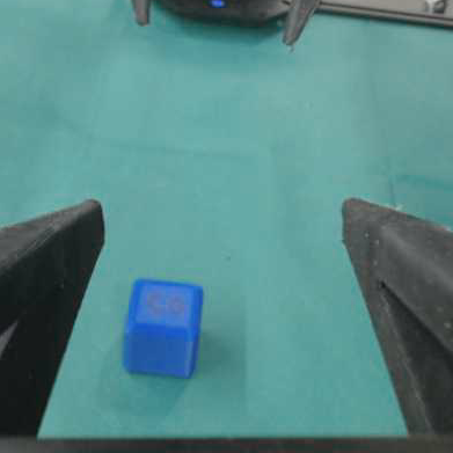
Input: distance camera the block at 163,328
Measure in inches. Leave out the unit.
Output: 15.7
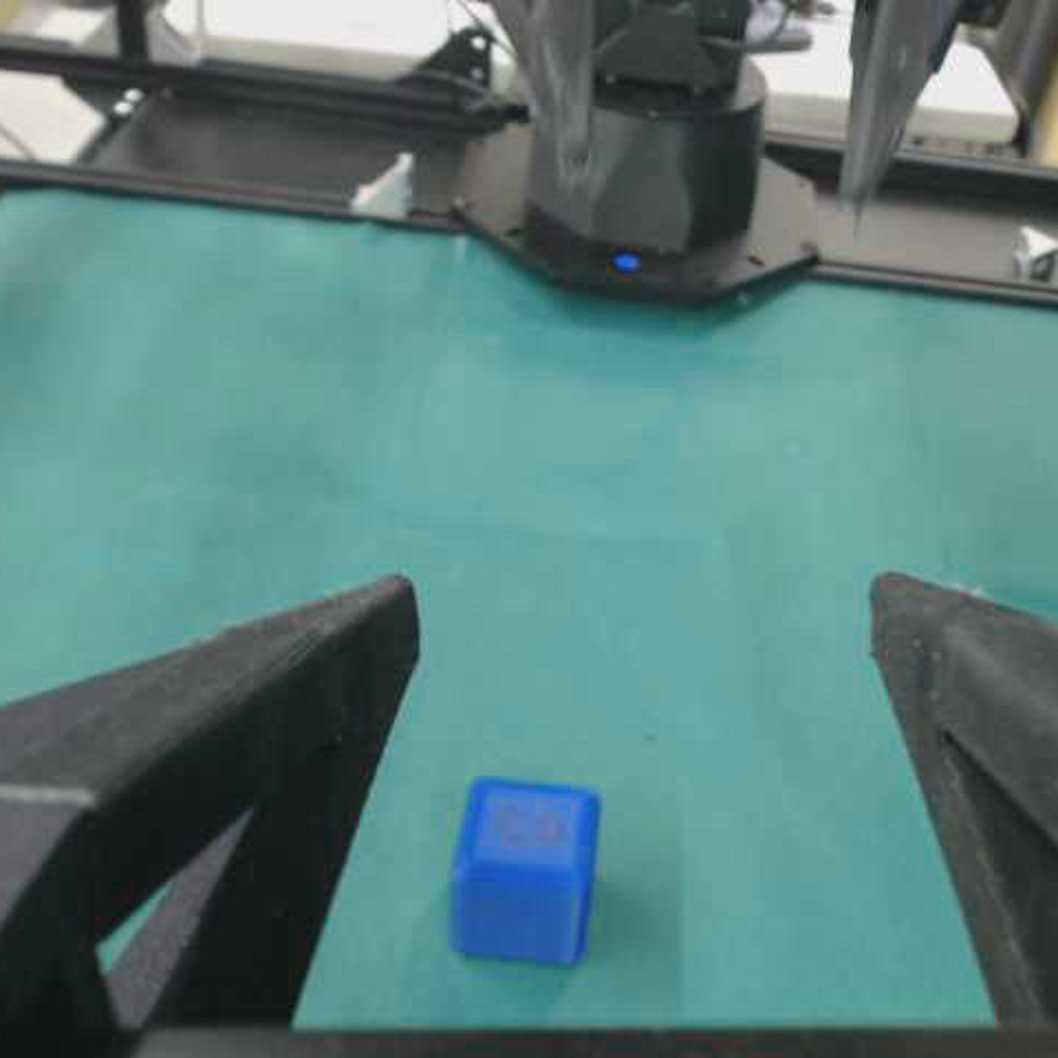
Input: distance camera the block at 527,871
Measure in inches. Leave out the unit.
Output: 15.9
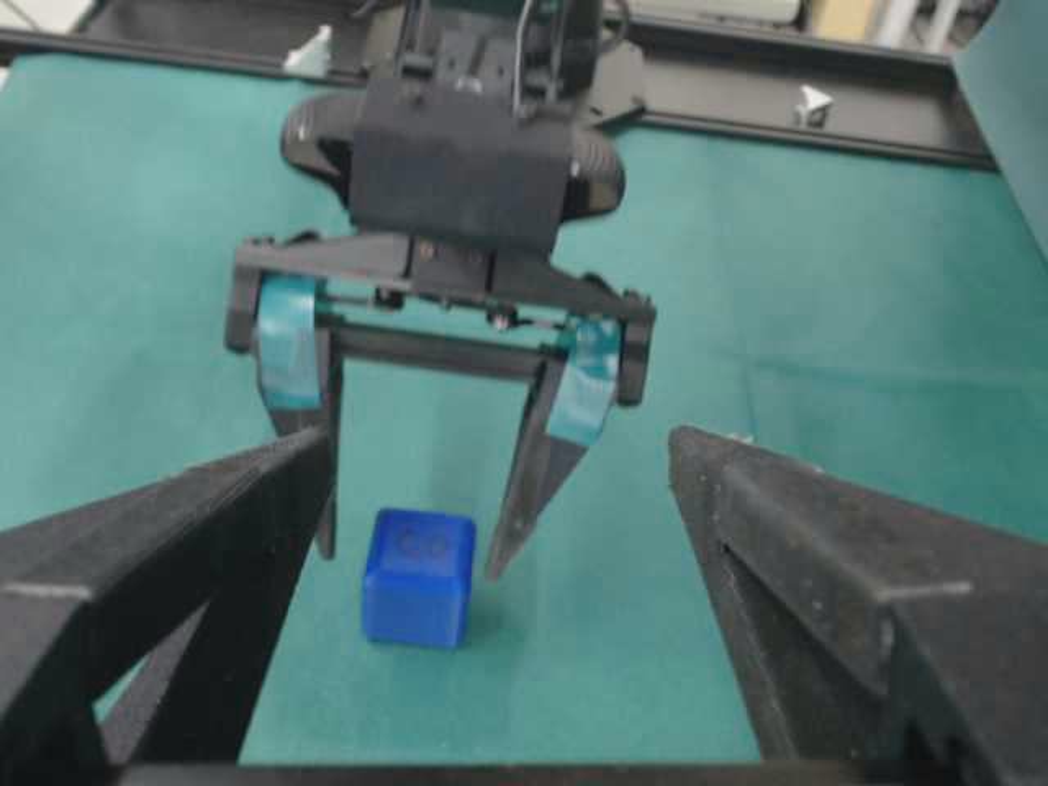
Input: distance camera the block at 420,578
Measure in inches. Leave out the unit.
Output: 15.5
